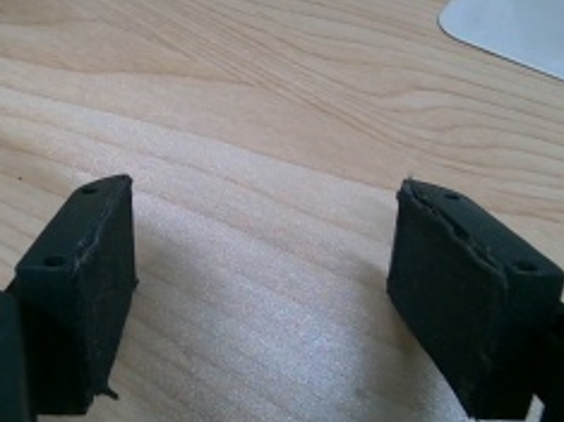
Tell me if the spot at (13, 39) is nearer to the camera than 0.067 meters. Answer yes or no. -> no
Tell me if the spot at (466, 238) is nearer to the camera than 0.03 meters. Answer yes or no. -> no
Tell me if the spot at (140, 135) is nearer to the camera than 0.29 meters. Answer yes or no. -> yes
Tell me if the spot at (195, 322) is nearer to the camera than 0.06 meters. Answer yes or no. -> no
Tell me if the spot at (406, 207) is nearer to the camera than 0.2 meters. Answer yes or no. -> yes
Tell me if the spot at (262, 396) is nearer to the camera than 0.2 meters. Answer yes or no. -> yes
